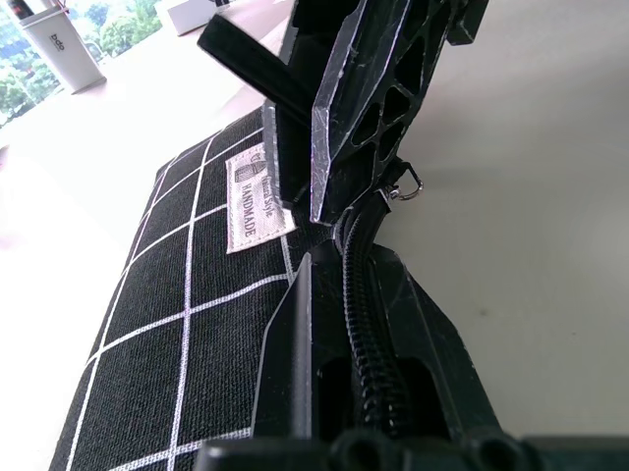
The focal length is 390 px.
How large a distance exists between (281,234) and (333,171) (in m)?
0.039

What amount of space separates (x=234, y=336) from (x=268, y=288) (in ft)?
0.051

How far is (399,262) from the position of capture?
0.083 m

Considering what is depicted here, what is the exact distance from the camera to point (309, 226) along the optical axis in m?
0.121

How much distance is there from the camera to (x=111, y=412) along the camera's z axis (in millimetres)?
106

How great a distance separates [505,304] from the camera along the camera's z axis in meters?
0.119

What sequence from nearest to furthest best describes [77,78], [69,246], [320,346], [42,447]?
[320,346] < [42,447] < [69,246] < [77,78]

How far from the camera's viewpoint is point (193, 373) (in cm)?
10.3

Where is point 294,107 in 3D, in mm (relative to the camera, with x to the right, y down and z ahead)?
(-5, -36, 106)

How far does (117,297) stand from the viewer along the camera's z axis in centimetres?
14.4

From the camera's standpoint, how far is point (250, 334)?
10.0 centimetres

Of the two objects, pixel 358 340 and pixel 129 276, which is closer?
pixel 358 340

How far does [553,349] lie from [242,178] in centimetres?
12.2

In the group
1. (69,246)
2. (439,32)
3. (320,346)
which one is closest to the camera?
(320,346)

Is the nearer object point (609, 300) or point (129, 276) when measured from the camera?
point (609, 300)

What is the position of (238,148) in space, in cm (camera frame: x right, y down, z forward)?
(-3.3, -4.1, 17.6)

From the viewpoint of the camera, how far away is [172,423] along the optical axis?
96mm

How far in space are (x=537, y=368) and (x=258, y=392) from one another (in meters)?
0.082

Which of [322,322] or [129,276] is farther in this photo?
[129,276]

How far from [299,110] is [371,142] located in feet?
0.083

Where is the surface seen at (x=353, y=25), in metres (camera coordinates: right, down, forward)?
(0.010, -0.050, 0.088)

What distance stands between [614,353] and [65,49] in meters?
0.706

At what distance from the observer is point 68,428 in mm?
112
